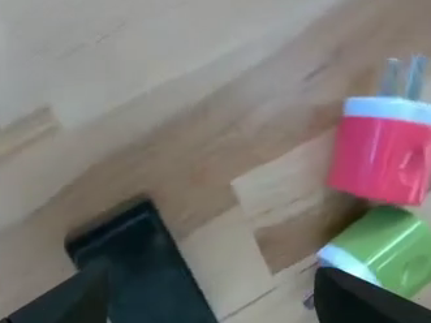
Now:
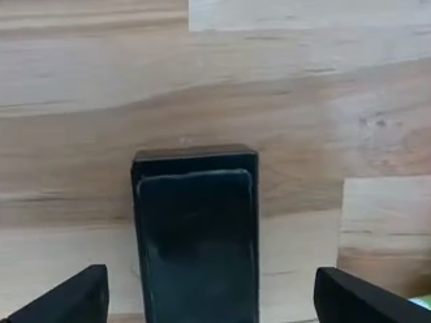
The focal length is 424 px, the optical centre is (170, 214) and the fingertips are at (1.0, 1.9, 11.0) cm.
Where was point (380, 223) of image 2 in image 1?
[274, 200]
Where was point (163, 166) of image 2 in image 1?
[87, 237]
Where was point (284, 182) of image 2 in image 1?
[187, 205]
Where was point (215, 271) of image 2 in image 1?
[162, 295]
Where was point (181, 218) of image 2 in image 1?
[118, 268]
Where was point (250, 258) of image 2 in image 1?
[183, 274]
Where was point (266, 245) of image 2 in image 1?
[193, 258]
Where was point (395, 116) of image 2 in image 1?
[244, 121]
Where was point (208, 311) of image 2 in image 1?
out of view
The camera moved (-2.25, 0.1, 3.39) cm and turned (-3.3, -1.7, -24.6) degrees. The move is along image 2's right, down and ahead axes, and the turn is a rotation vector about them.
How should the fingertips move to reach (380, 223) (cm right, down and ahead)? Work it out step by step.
Same point in image 1: (274, 200)
Lens distortion: small
With the camera's turn undone = (274, 200) rotated by (3.3, 1.7, 24.6) degrees = (289, 224)
Parallax in x = 289 − 380 = -91 px
Pixels from centre = 289 − 170 = 119 px
Depth = (focal length × move right − pixels from centre × move ahead) ÷ parallax = (424 × (-2.25) − 119 × 3.39) ÷ (-91) = (-954 − 403.41) ÷ (-91) = -1357.41 ÷ (-91) = 14.9 cm
Right of the camera = (x − centre x) × depth ÷ focal length = (380 − 170) × 14.9 ÷ 424 = 7.4 cm
Down from the camera = (y − centre y) × depth ÷ focal length = (223 − 214) × 14.9 ÷ 424 = 0.3 cm
From the fingertips = (right, down, depth) − fingertips = (7.4, 0.3, 14.9) − (1.0, 1.9, 11.0) = (6.4, -1.6, 3.9) cm
Between the fingers? no
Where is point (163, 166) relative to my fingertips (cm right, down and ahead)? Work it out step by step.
Same point in image 1: (87, 237)
Lens distortion: small
With the camera's turn undone = (87, 237) rotated by (3.3, 1.7, 24.6) degrees = (103, 179)
Parallax in x = 103 − 163 = -60 px
Pixels from centre = 103 − 170 = -67 px
Depth = (focal length × move right − pixels from centre × move ahead) ÷ parallax = (424 × (-2.25) − (-67) × 3.39) ÷ (-60) = (-954 − (-227.13)) ÷ (-60) = -726.87 ÷ (-60) = 12.1 cm
Right of the camera = (x − centre x) × depth ÷ focal length = (163 − 170) × 12.1 ÷ 424 = -0.2 cm
Down from the camera = (y − centre y) × depth ÷ focal length = (166 − 214) × 12.1 ÷ 424 = -1.4 cm
From the fingertips = (right, down, depth) − fingertips = (-0.2, -1.4, 12.1) − (1.0, 1.9, 11.0) = (-1.2, -3.3, 1.1) cm
Between the fingers? no
